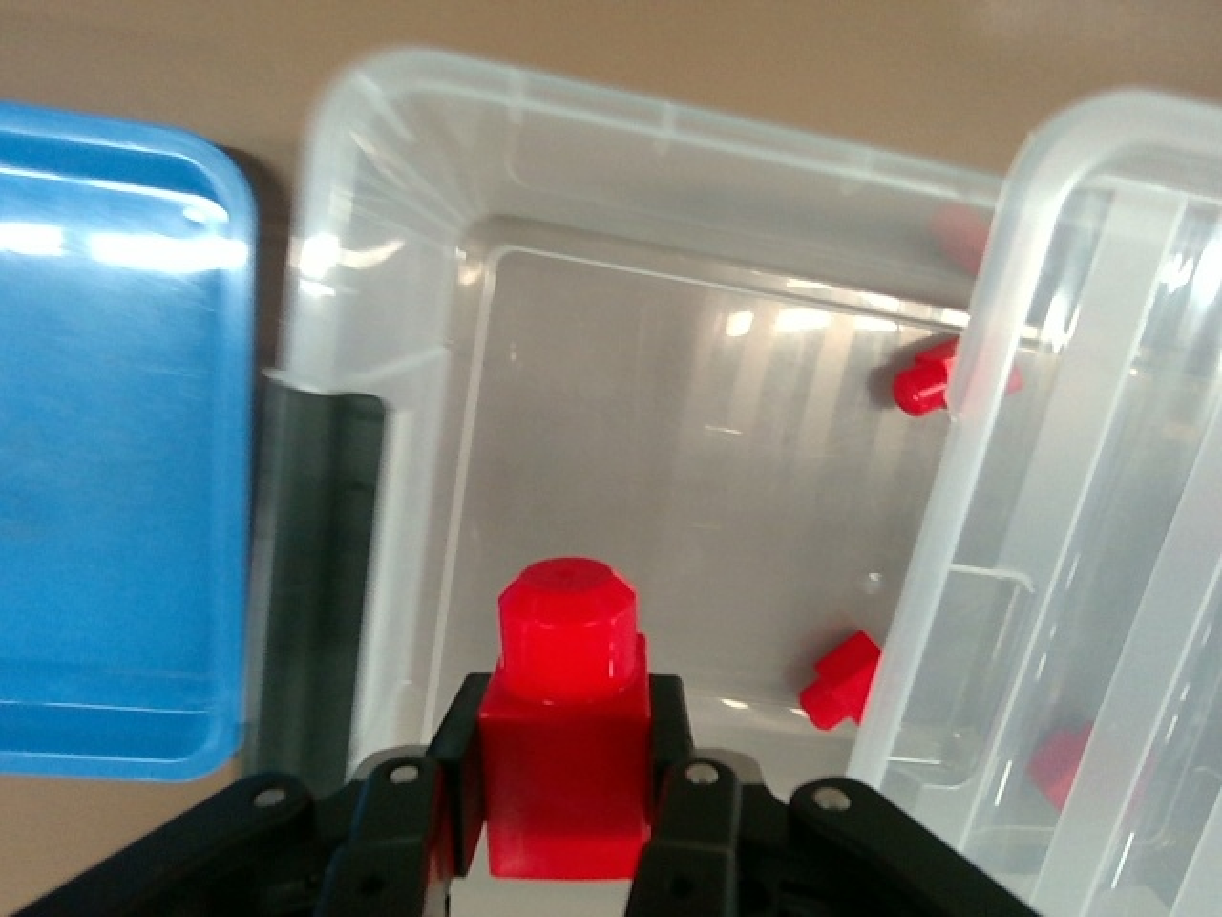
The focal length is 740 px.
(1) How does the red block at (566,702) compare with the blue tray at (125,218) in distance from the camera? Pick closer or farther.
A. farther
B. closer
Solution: B. closer
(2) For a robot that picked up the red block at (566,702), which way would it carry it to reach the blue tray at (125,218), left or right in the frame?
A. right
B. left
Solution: B. left
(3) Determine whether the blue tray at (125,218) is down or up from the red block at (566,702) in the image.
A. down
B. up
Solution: B. up
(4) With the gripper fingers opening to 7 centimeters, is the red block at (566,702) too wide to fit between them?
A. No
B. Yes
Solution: A. No
